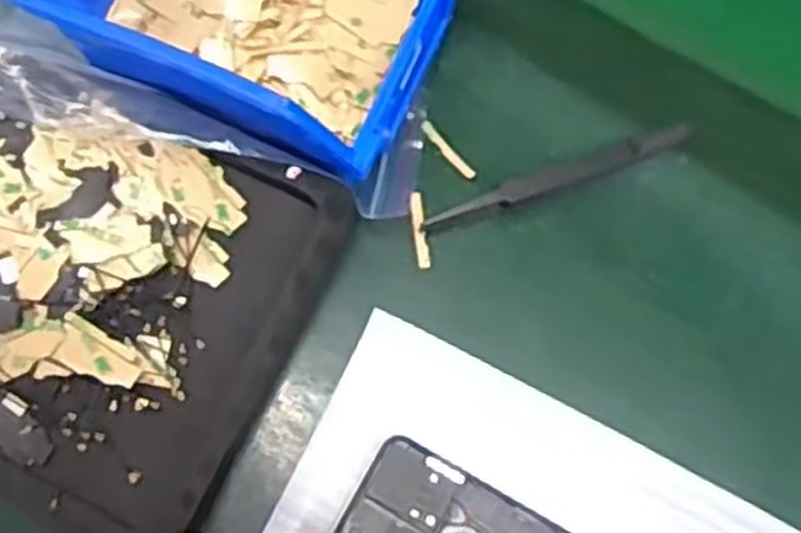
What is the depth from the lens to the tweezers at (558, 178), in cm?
37.2
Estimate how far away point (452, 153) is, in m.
0.379
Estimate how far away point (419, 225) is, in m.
0.370
